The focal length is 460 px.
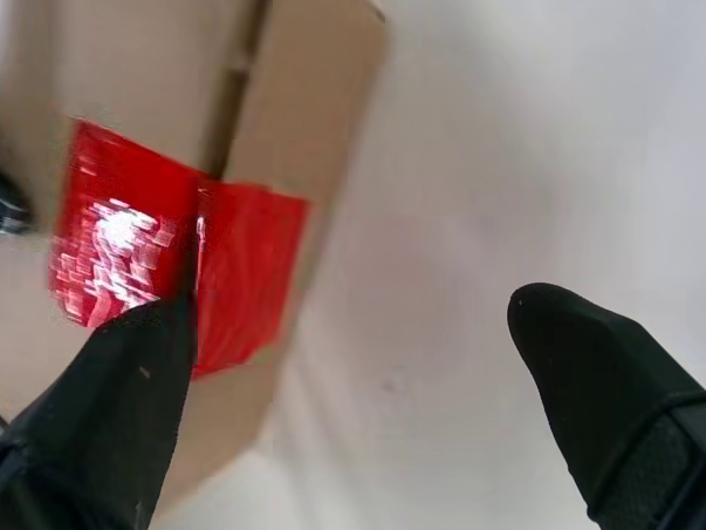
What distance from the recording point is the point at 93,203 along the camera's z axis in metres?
0.10

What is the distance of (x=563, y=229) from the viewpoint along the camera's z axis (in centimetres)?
13.2

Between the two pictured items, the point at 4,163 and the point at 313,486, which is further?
the point at 313,486

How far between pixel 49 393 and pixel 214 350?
5.5cm

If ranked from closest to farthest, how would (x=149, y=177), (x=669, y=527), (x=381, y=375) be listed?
(x=669, y=527) → (x=149, y=177) → (x=381, y=375)

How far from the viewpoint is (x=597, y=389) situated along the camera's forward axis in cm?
7.3

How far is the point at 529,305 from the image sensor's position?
0.10m

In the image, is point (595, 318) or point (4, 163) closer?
point (595, 318)

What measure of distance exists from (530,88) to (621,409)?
9.5cm

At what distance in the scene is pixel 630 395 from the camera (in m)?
0.07

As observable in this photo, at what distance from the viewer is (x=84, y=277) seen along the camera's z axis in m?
0.10

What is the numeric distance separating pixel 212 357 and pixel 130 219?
38mm

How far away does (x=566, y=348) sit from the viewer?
0.271 feet

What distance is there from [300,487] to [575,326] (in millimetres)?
151

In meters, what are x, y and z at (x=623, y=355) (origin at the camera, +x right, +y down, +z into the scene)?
(0.040, 0.014, 0.070)

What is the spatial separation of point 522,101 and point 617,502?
10.4 centimetres

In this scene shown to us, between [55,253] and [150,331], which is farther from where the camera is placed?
[55,253]

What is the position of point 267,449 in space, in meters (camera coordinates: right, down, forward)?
(-0.037, 0.080, 0.198)

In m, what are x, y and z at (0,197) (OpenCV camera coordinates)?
(-0.090, -0.017, 0.115)

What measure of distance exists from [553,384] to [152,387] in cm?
7.0

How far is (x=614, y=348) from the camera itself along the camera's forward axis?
7.1 cm

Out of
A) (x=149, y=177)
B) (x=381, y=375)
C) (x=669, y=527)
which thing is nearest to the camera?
(x=669, y=527)

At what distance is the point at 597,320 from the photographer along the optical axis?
76 millimetres
